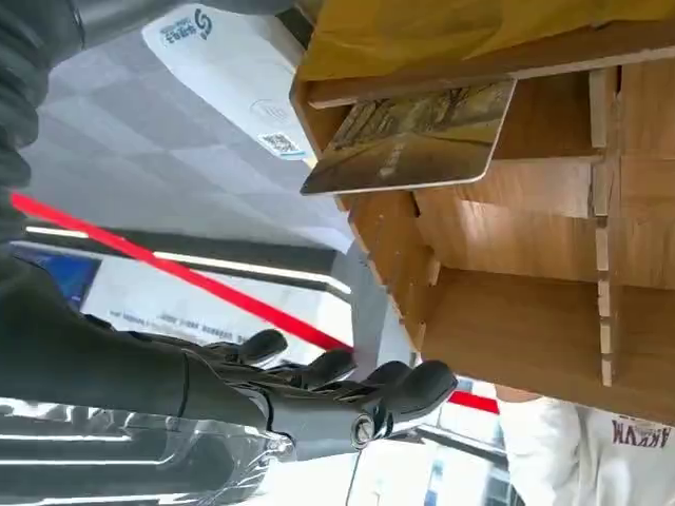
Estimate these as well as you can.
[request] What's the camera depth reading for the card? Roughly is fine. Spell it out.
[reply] one hundred twenty-seven millimetres
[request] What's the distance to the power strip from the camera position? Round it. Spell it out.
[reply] not in frame
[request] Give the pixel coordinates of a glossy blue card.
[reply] no glossy blue card in view
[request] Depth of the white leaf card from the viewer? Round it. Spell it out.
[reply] no white leaf card visible
